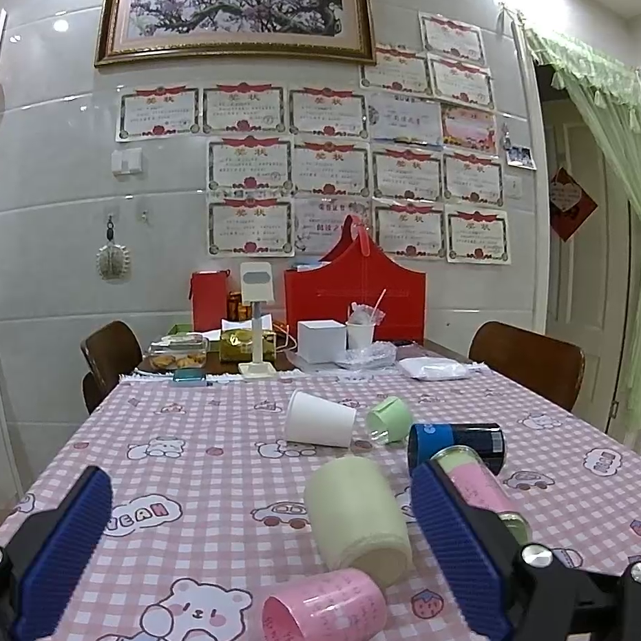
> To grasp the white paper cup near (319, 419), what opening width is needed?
6.4 cm
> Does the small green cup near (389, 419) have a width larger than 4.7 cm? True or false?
true
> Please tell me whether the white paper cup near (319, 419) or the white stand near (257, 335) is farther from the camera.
the white stand
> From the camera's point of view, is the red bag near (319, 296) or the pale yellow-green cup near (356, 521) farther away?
the red bag
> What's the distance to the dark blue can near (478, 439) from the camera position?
42.6 cm
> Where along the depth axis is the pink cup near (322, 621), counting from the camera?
21.0 cm
